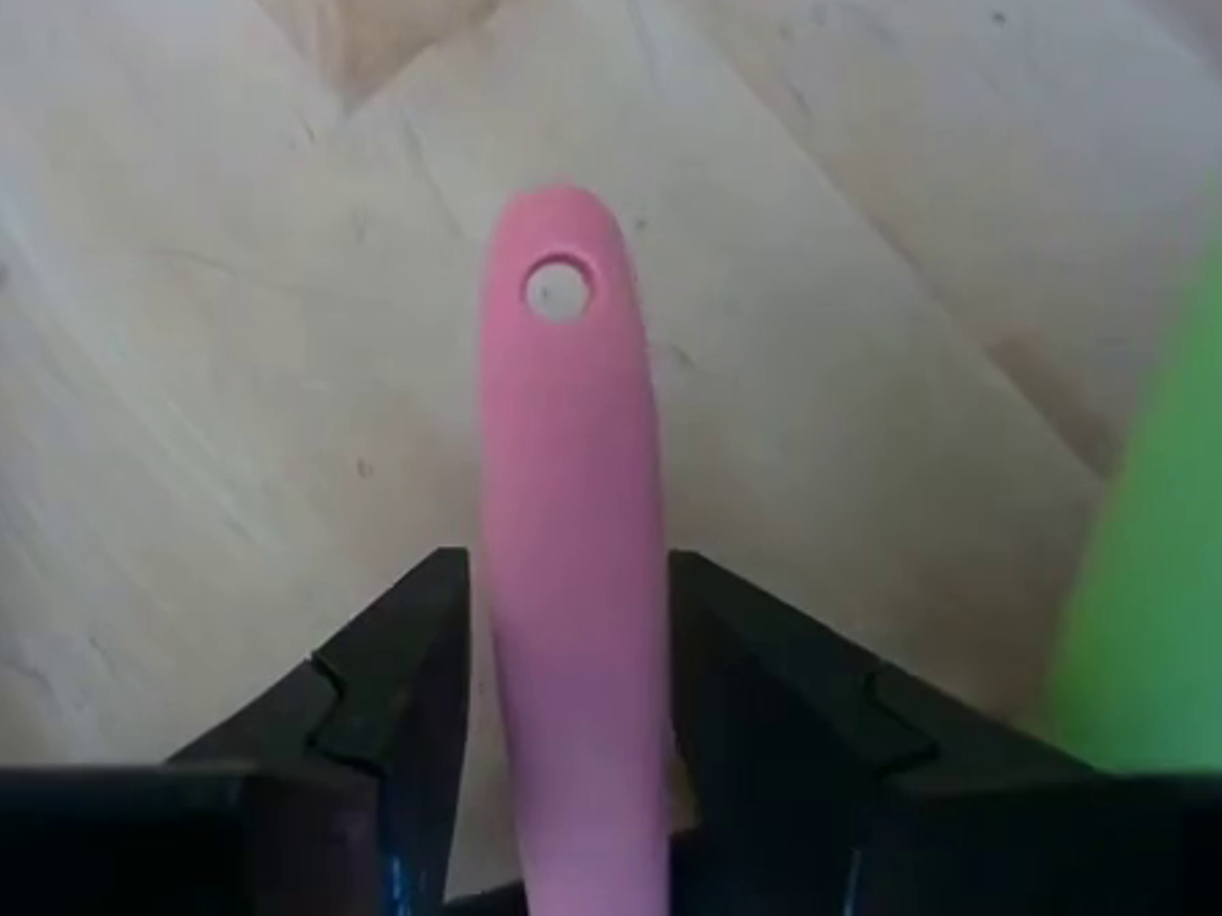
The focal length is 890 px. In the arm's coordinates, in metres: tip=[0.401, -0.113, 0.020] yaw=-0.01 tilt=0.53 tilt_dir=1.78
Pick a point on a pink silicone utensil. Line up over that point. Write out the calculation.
Pink silicone utensil: at (561, 479)
Spot straight below the gripper: (570, 586)
Error right in the image ≈ 0.001 m
Error up in the image ≈ 0.011 m
Image right, in the arm's axes = (cos(yaw), sin(yaw)) = (cos(-0.01), sin(-0.01)) = (1.000, -0.010)
Image up, in the arm's axes = (-sin(yaw), cos(yaw)) = (0.010, 1.000)
Move = error right × image right + error up × image up = 0.001 × (1.000, -0.010) + 0.011 × (0.010, 1.000) = (0.001, 0.011) m
New position = tip + move = (0.401, -0.113) + (0.001, 0.011) = (0.402, -0.102) m
Length of the move = √(0.001² + 0.011²) = 0.011 m
Lined up to begin with (within 0.02 m)? 0.011 < 0.02, so yes
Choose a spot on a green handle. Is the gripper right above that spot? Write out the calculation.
Green handle: at (1209, 479)
Spot straight below the gripper: (570, 586)
Error right in the image ≈ 0.055 m
Error up in the image ≈ 0.009 m
Image right, in the arm's axes = (cos(yaw), sin(yaw)) = (cos(-0.01), sin(-0.01)) = (1.000, -0.010)
Image up, in the arm's axes = (-sin(yaw), cos(yaw)) = (0.010, 1.000)
Move = error right × image right + error up × image up = 0.055 × (1.000, -0.010) + 0.009 × (0.010, 1.000) = (0.055, 0.008) m
New position = tip + move = (0.401, -0.113) + (0.055, 0.008) = (0.456, -0.105) m
Length of the move = √(0.055² + 0.008²) = 0.056 m
Lined up (within 0.02 m)? 0.056 ≥ 0.02, so no
